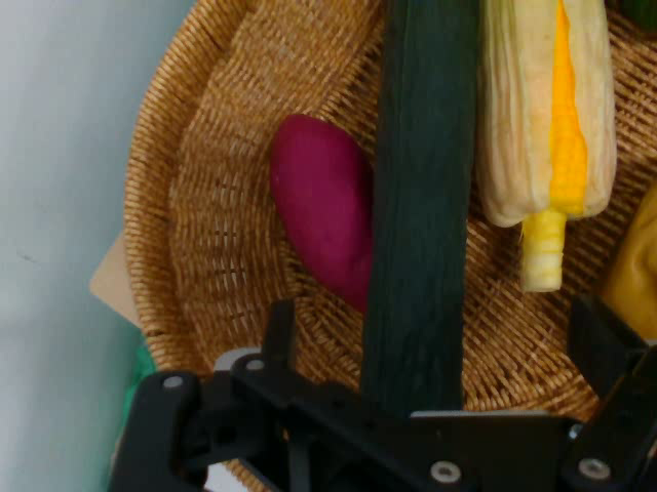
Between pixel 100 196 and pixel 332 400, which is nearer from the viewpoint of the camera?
pixel 332 400

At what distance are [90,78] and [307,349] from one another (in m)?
0.296

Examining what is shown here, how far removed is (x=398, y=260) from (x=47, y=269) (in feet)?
1.123

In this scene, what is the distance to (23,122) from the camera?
417 mm

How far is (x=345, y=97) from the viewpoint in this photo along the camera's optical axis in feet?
1.006

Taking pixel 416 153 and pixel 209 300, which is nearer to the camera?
pixel 416 153

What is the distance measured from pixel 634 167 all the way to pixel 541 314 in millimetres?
76

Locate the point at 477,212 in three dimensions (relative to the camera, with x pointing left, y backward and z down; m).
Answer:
(-0.069, -0.290, -0.015)

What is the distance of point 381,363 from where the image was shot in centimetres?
21.6

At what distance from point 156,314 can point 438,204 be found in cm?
11.8

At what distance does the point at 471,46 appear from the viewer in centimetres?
25.0

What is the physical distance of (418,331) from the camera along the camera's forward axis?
8.48 inches

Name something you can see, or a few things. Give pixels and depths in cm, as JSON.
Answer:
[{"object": "cucumber", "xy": [421, 237], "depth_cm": 22.4}, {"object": "sweet potato", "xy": [323, 220], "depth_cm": 25.4}, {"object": "basket weave", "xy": [205, 224], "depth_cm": 29.0}, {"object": "corn cob", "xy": [550, 133], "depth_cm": 23.7}]

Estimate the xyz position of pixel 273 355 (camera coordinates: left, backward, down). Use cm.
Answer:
(1.3, -14.2, 2.5)

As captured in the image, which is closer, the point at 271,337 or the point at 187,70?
the point at 271,337

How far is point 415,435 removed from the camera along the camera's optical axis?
0.104 meters

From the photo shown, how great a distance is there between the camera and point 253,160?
0.305 m

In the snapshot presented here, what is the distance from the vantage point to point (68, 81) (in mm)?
448
